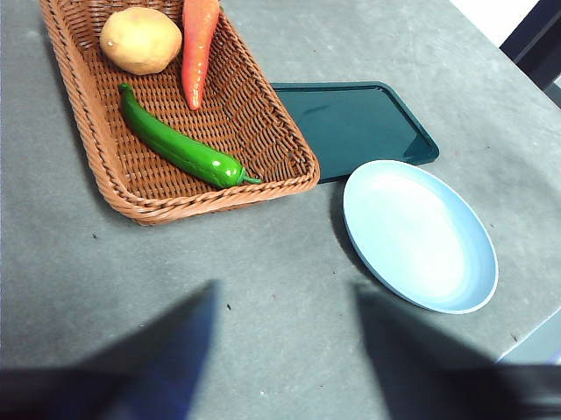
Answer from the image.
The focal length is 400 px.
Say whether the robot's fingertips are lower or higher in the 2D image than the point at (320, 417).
Higher

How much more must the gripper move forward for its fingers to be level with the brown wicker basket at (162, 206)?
0.171 m

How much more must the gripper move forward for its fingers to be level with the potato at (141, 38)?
0.329 m

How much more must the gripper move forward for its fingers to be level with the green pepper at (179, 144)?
0.256 m

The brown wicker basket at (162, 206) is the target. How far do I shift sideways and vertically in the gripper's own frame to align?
0.093 m to the left and 0.029 m down

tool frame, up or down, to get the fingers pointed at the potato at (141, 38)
Up

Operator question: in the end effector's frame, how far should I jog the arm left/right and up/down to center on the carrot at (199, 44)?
0.098 m to the left and 0.089 m up

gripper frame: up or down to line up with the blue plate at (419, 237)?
Down

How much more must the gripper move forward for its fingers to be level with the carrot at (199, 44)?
0.373 m

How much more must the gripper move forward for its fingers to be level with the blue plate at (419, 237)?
0.328 m

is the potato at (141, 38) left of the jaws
Yes

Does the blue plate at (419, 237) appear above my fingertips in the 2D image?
Yes

